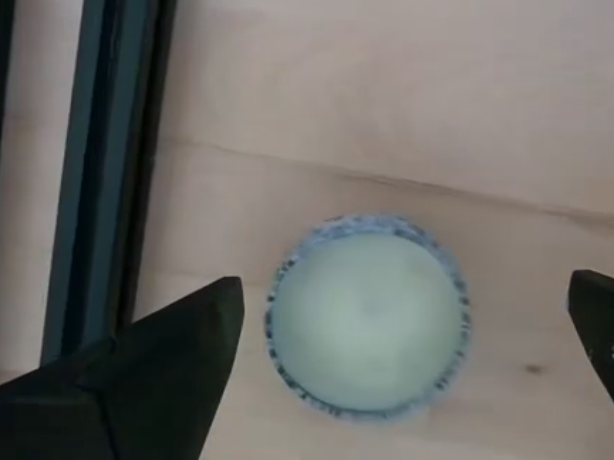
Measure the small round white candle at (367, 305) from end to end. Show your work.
True size: about 5.9 cm
Edges: (367, 216), (367, 418)
Size in the image = 418 - 216 = 202 px
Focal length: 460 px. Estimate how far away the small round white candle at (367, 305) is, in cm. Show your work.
Distance from the camera = focal length * true size / size in the image = 460 * 5.9 / 202 = 13.4 cm
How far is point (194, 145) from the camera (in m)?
0.16
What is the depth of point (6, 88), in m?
0.15
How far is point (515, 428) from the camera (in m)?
0.17
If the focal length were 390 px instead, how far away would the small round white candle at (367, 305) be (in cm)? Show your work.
Distance from the camera = focal length * true size / size in the image = 390 * 5.9 / 202 = 11.4 cm
